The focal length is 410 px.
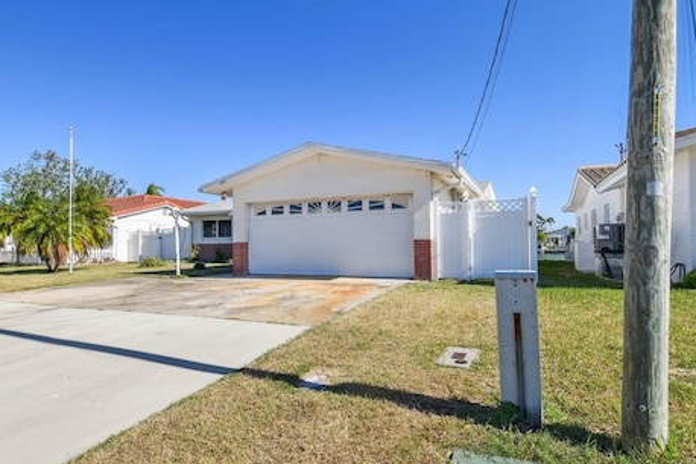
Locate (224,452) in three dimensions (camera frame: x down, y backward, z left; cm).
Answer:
(148, -265, 84)

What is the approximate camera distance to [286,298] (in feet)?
29.1

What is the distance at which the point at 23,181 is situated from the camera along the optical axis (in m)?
36.8

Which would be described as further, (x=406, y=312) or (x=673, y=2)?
(x=406, y=312)

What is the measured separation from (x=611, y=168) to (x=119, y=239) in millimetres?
27719

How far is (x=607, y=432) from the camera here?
2971 mm

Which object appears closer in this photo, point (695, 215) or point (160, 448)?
point (160, 448)

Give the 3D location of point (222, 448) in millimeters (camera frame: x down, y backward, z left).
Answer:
(1481, -2706, 865)

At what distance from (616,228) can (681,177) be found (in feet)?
7.27

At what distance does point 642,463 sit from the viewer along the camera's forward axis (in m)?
2.59

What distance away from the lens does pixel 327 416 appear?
3211 mm

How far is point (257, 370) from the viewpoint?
4.25m

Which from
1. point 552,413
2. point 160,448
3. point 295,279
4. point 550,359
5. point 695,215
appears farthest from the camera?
point 295,279

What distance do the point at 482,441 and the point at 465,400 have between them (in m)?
0.66

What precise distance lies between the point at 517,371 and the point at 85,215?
22.8m

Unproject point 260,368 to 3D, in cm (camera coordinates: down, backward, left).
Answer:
(148, -430, 95)

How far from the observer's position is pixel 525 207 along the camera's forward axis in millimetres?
11313

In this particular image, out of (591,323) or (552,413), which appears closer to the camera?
(552,413)

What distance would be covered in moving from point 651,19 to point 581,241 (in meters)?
18.9

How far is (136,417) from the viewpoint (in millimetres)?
3148

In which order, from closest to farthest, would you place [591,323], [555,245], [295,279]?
[591,323], [295,279], [555,245]

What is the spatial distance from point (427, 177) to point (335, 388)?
361 inches

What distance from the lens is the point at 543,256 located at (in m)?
33.4
